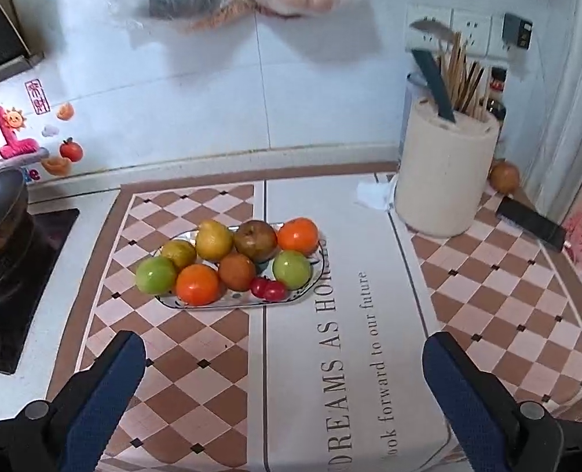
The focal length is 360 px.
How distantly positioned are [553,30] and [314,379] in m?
0.807

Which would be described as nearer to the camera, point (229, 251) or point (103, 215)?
point (229, 251)

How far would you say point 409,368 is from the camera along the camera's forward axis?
43.0cm

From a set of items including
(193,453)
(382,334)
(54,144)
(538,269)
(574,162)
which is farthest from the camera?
(54,144)

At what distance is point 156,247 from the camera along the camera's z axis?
609 millimetres

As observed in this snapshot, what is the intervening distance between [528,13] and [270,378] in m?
0.798

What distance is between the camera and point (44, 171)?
2.290 feet

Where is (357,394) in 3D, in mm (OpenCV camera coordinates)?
(84, 199, 411)

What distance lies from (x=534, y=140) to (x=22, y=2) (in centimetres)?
113.9

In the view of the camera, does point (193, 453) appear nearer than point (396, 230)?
Yes

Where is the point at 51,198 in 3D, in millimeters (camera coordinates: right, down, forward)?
(-594, -92, 739)

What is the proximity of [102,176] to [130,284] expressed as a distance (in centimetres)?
31.5

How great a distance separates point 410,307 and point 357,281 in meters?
0.091

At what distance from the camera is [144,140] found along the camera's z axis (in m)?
0.677

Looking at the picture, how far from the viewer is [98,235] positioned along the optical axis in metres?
0.639

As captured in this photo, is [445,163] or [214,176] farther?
[214,176]

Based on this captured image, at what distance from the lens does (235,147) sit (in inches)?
28.07

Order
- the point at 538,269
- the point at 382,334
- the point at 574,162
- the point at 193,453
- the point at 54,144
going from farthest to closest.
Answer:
the point at 54,144 > the point at 574,162 > the point at 538,269 > the point at 382,334 > the point at 193,453

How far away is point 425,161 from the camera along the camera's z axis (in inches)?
20.06

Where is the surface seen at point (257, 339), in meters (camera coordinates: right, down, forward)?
(-0.046, 0.143, 0.476)

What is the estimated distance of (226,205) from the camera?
67.5 centimetres

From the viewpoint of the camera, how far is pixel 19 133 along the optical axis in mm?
615

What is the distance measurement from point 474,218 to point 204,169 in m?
0.553
